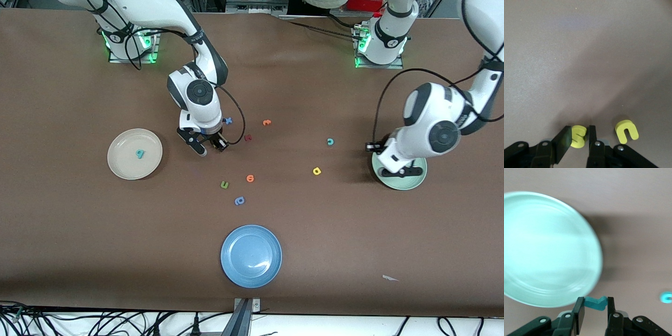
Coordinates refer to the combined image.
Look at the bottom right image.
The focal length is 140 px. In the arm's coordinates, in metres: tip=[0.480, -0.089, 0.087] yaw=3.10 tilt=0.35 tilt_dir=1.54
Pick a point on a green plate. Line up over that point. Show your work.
Green plate: at (532, 252)
Spot straight below the gripper: (597, 274)
Offset right in the picture ≈ -0.110 m
Offset up in the picture ≈ 0.030 m
Picture right, in the arm's axes = (cos(yaw), sin(yaw)) = (cos(3.10), sin(3.10)) = (-0.999, 0.042)
Picture up, in the arm's axes = (-sin(yaw), cos(yaw)) = (-0.042, -0.999)
Move = offset right · picture right + offset up · picture up = -0.110 · (-0.999, 0.042) + 0.030 · (-0.042, -0.999) = (0.109, -0.035) m
Target = tip + move = (0.480, -0.089) + (0.109, -0.035) = (0.589, -0.124) m
Length of the move = √(0.109² + (-0.035)²) = 0.114 m
Lined up already (within 0.02 m)? 0.114 ≥ 0.02, so no
